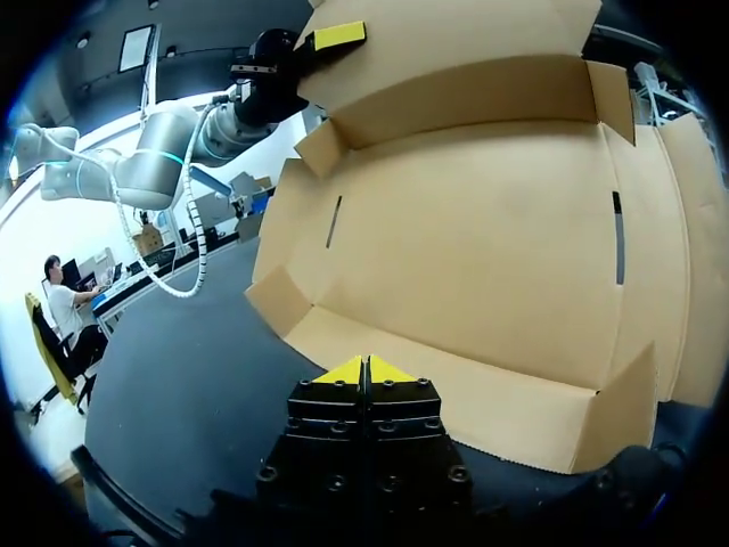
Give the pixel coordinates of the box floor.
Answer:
(478, 252)

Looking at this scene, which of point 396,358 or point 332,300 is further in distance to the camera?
point 332,300

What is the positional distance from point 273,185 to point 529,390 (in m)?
3.682

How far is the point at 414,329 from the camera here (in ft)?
0.435

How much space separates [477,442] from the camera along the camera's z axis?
2.67 inches

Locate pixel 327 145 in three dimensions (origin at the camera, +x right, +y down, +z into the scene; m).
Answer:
(-0.034, -0.109, 0.181)

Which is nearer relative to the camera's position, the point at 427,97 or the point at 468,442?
the point at 468,442

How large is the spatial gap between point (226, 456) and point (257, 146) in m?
3.742

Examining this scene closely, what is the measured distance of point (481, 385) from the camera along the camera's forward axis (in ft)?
0.301

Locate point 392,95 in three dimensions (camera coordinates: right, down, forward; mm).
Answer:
(17, -119, 128)

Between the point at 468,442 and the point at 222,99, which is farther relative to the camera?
the point at 222,99

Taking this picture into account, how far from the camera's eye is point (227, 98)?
0.594 feet

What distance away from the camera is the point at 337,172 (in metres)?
0.194

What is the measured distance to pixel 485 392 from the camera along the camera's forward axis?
0.088 metres

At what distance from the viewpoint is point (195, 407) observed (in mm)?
101

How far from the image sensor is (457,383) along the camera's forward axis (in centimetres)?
9.8

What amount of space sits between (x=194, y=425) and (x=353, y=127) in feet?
0.777

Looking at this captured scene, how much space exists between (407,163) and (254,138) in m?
0.237
